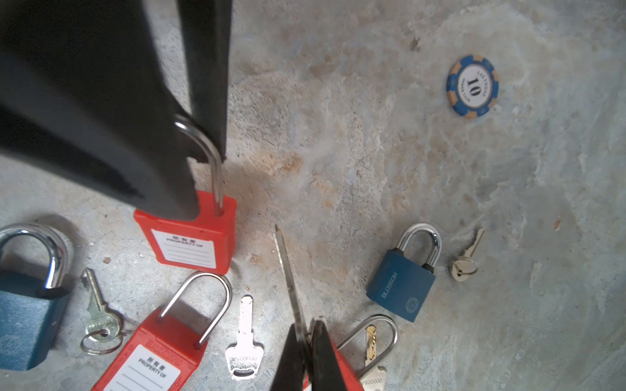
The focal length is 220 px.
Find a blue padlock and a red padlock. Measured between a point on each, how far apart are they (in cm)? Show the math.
Blue padlock: pixel (403, 281), depth ≈ 14.6 cm
Red padlock: pixel (159, 357), depth ≈ 12.1 cm
Offset across the image ≈ 14.9 cm
Depth offset = 14.6 − 12.1 = 2.5 cm
Straight-line distance = √(offset across the image² + depth offset²) = √(14.9² + 2.5²) = 15.1 cm
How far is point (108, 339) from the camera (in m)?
0.134
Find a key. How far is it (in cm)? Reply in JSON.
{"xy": [244, 354], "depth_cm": 14.8}
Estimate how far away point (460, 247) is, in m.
0.167
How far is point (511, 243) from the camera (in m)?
0.174
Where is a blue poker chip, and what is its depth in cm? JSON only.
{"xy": [472, 86], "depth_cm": 15.7}
